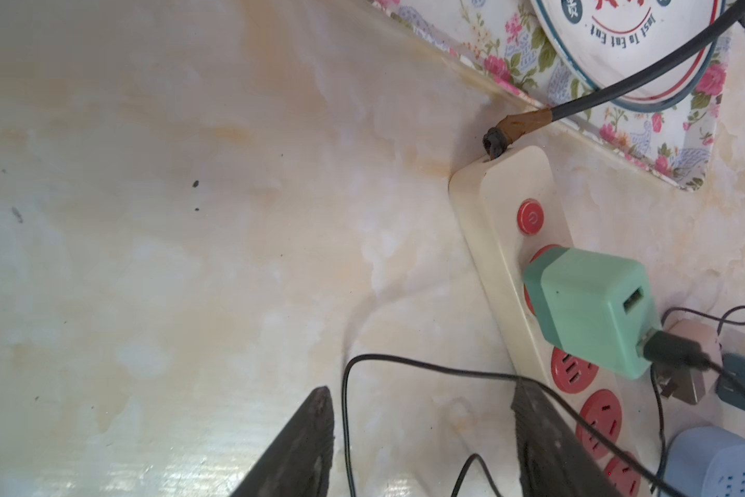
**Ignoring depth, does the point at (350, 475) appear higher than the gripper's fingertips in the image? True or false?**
false

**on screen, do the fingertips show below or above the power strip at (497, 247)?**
below

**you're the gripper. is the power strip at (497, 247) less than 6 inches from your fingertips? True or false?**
true

